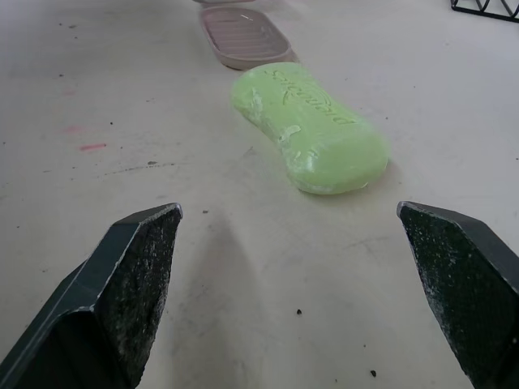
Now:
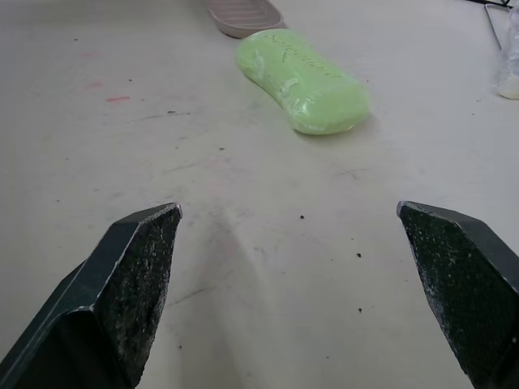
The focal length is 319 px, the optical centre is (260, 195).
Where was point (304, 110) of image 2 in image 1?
[306, 167]
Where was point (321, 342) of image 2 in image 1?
out of view
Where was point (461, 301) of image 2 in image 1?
on the gripper
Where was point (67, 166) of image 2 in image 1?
[14, 239]
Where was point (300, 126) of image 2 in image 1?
[302, 185]
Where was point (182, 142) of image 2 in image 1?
[159, 204]
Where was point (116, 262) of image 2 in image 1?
on the gripper
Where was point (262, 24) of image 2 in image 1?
[266, 53]
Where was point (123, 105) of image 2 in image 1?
[97, 155]
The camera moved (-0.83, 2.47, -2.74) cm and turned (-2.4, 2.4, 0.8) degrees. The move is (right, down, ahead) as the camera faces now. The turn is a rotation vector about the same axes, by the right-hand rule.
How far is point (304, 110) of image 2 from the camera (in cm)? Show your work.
In image 1: (306, 167)
Lens distortion: small
Without the rotation = (306, 167) rotated by (2.4, -2.4, -0.8) degrees = (292, 153)
Parallax in y = 153 - 110 = 43 px
Pixels from centre = 153 - 195 = -42 px
Depth = (focal length * move down - pixels from centre * move ahead) / parallax = (319 * 2.47 - (-42) * (-2.74)) / 43 = (787.93 - 115.08) / 43 = 672.85 / 43 = 15.6 cm
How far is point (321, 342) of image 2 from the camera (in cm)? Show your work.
In image 1: out of view, so can't triangulate
Estimated depth ≈ 9.9 cm
